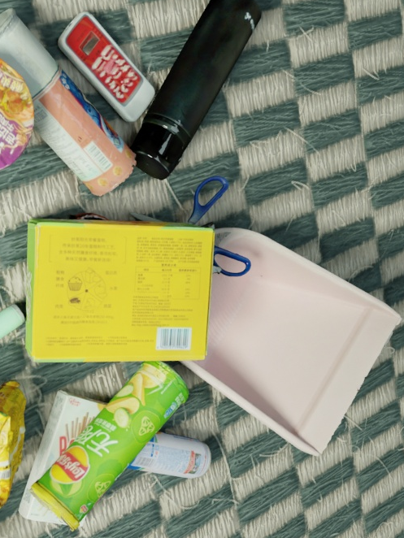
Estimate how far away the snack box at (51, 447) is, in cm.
91.9
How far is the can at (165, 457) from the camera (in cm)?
97.7
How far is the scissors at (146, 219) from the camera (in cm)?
90.7
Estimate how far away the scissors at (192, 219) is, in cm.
94.8
